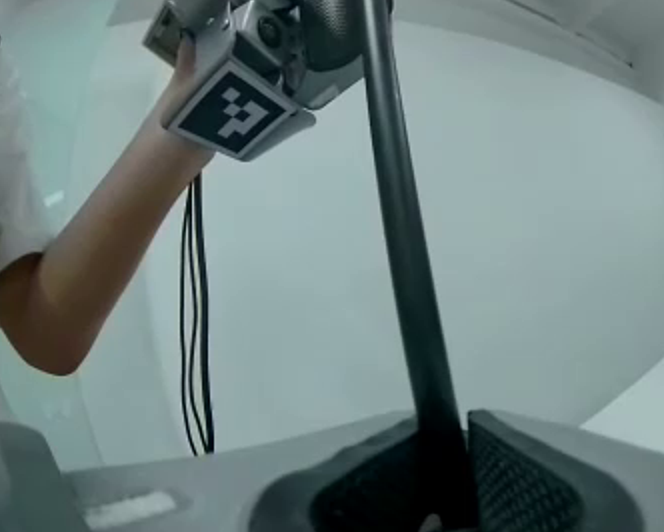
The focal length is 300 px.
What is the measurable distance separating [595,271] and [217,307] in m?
1.91

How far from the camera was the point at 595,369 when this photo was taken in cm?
119.1

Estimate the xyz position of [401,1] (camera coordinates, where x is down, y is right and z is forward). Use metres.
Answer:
(-1.958, 0.345, 1.794)

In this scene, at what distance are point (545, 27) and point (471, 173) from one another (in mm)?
2224

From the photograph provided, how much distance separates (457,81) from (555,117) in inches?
28.89

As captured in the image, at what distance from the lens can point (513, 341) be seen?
118.7cm

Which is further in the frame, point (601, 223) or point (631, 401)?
point (601, 223)

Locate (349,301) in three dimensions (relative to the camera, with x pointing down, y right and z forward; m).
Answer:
(0.134, 0.062, 1.180)

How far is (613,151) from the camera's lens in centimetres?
147.3

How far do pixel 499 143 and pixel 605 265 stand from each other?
100.7 cm

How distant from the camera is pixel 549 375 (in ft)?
3.85

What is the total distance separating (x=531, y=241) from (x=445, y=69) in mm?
1064

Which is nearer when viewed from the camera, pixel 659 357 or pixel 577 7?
pixel 659 357

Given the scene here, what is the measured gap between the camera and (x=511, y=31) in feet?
6.10

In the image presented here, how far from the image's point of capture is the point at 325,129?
128.1 centimetres

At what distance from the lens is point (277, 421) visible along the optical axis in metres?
1.09

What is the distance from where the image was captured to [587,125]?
1.48m

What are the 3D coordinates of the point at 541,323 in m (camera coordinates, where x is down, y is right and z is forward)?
(0.292, 0.991, 1.212)

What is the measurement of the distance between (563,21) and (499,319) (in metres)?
3.10

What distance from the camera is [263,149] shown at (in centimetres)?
23.2

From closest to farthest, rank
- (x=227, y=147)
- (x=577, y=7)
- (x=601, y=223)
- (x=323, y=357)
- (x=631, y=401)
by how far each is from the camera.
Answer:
(x=227, y=147) < (x=631, y=401) < (x=323, y=357) < (x=601, y=223) < (x=577, y=7)

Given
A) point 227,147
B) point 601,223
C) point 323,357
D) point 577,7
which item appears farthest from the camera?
point 577,7

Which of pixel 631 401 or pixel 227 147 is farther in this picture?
pixel 631 401
